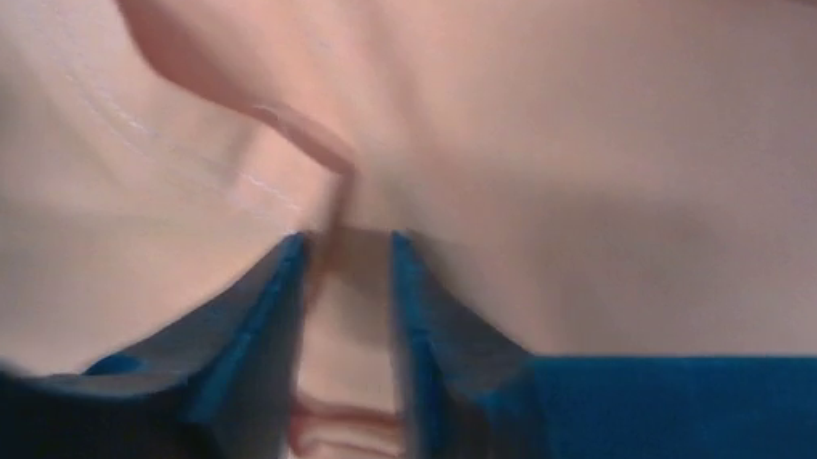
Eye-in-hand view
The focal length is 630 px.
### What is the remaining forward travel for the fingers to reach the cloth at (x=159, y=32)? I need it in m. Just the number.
0.041

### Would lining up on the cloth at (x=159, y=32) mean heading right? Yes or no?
no

